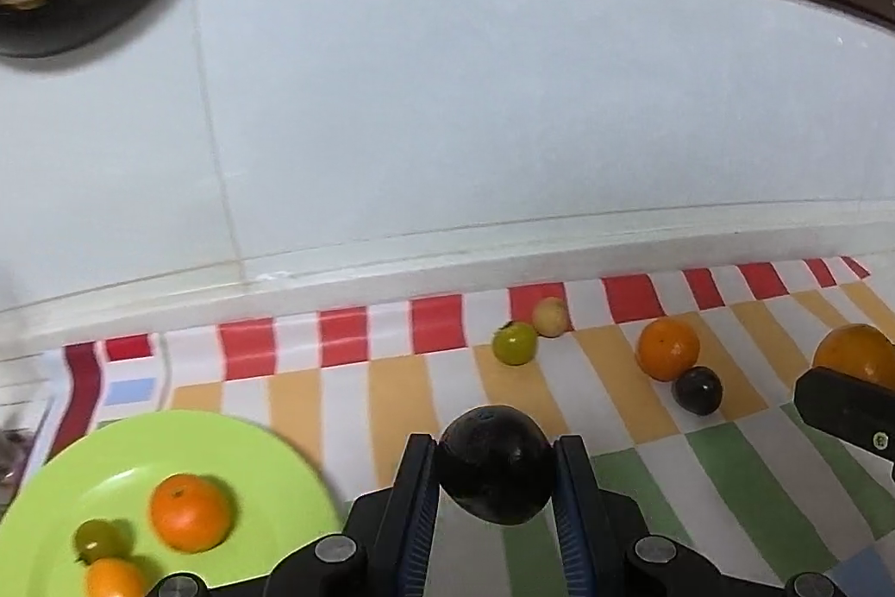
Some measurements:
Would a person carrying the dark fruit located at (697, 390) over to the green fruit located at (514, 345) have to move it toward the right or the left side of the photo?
Left
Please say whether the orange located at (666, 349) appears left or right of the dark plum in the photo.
Right
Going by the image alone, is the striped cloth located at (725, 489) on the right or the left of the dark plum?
Right
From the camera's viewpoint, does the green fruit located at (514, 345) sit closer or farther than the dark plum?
Farther
